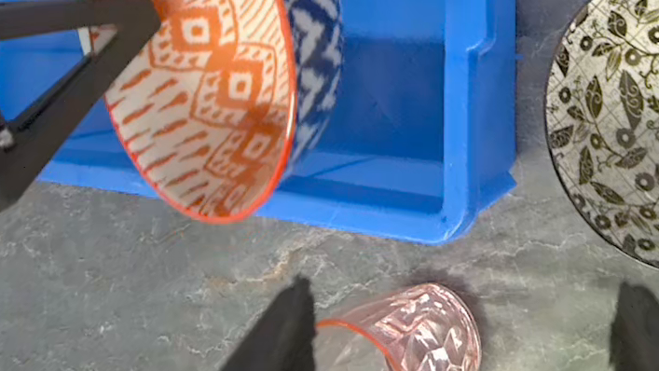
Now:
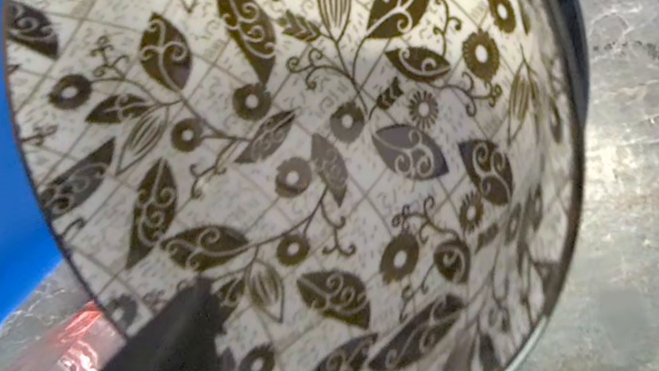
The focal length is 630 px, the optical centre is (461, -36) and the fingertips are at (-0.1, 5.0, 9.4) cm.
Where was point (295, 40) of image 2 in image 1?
[653, 112]
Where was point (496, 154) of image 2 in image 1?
out of view
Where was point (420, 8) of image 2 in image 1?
out of view
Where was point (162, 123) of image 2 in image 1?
[587, 130]
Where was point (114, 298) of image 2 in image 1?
[575, 193]
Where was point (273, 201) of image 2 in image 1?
[634, 190]
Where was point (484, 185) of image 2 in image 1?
out of view
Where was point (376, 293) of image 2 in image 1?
out of view
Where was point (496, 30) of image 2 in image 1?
out of view
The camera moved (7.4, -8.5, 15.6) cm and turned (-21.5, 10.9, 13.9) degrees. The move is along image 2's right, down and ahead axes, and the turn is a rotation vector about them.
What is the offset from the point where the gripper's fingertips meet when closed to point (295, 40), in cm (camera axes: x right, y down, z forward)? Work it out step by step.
In image 1: (653, 112)
Lens distortion: small
Without the rotation = (653, 112) rotated by (21.5, -10.9, -13.9) degrees = (527, -161)
Parallax in x = 527 - 295 = 232 px
Pixels from centre = 527 - 461 = 66 px
Depth = (focal length × move right - pixels from centre × move ahead) / parallax = (630 × 7.4 - 66 × 15.6) / 232 = (4662 - 1029.6) / 232 = 3632.4 / 232 = 15.7 cm
Right of the camera = (x - centre x) × depth / focal length = (295 - 461) × 15.7 / 630 = -4.1 cm
Down from the camera = (y - centre y) × depth / focal length = (40 - (-36)) × 15.7 / 630 = 1.9 cm
Offset = (right, down, depth) - fingertips = (-4.1, 1.9, 15.7) - (-0.1, 5.0, 9.4) = (-4.0, -3.1, 6.3) cm
Is that point where the fingertips would close? no
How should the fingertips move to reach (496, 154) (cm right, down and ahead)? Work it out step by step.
In image 1: out of view, so can't triangulate
Estimated depth ≈ 13.3 cm
Right of the camera ≈ 0.7 cm
Down from the camera ≈ 3.8 cm
Offset = (right, down, depth) - fingertips = (0.7, 3.8, 13.3) - (-0.1, 5.0, 9.4) = (0.8, -1.2, 3.9) cm
Is that point where the fingertips would close? no
